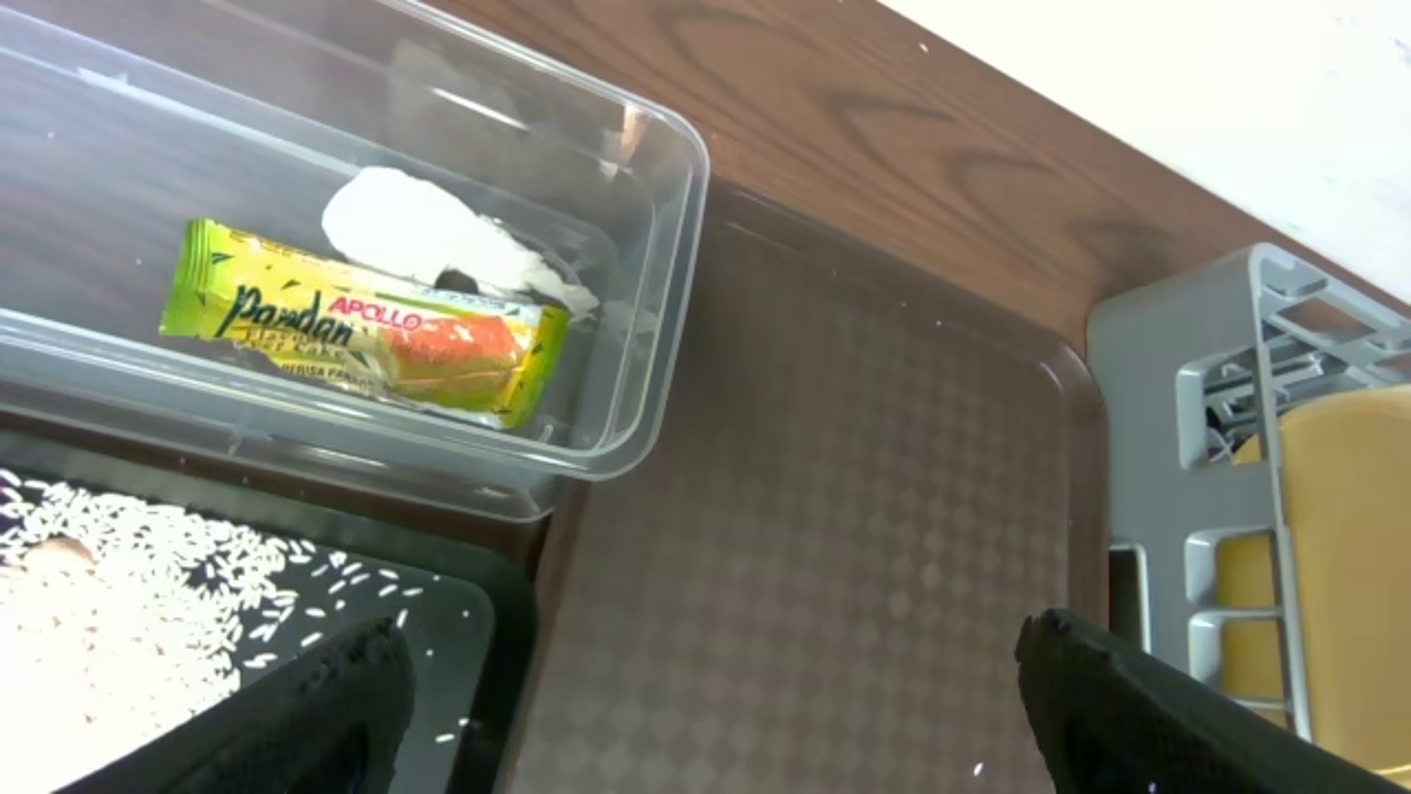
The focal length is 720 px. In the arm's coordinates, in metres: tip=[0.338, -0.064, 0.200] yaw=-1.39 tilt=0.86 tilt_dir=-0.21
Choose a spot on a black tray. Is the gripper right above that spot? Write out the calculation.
Black tray: at (477, 640)
Where the gripper would land: (490, 636)
Error right in the picture ≈ -0.004 m
Error up in the picture ≈ -0.002 m
Picture right, in the arm's axes = (cos(yaw), sin(yaw)) = (cos(-1.39), sin(-1.39)) = (0.180, -0.984)
Picture up, in the arm's axes = (-sin(yaw), cos(yaw)) = (0.984, 0.180)
Move = error right · picture right + error up · picture up = -0.004 · (0.180, -0.984) + (-0.002) · (0.984, 0.180) = (-0.003, 0.004) m
Target = tip + move = (0.338, -0.064) + (-0.003, 0.004) = (0.335, -0.060) m
Length of the move = √((-0.003)² + 0.004²) = 0.005 m
Lined up (within 0.02 m)? 0.005 < 0.02, so yes
